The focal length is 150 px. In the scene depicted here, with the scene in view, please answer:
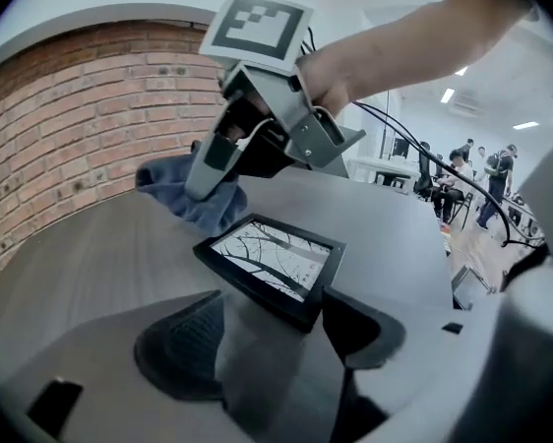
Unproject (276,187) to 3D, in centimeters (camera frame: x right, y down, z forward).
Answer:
(0.2, -9.3, 40.1)

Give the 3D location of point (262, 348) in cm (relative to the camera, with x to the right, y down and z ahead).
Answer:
(-1.0, 9.2, 8.8)

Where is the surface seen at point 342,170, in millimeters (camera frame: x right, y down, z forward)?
(485, -368, 1004)

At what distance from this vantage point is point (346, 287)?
13.4cm

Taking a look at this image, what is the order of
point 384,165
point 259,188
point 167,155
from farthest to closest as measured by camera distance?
point 384,165 > point 167,155 > point 259,188

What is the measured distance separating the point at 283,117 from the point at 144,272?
214 mm

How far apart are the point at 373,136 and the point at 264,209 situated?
190.0 cm

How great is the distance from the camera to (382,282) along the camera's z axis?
13.5 cm

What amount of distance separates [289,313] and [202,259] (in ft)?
0.37

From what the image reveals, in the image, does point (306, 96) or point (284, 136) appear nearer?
point (306, 96)

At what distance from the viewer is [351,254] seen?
174 mm

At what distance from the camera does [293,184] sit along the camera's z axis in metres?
0.43

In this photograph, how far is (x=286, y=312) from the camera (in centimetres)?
10.6

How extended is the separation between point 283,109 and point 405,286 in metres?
0.20

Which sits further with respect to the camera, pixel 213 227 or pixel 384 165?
pixel 384 165

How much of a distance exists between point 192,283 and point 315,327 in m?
0.12

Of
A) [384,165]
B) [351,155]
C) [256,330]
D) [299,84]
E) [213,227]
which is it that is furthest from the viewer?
[351,155]

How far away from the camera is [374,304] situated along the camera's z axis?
0.11 meters

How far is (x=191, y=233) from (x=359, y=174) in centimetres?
145.4

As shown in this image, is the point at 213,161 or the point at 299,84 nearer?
the point at 299,84

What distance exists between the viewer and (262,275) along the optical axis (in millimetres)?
139

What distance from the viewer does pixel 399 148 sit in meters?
2.12

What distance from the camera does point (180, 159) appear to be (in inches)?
5.03
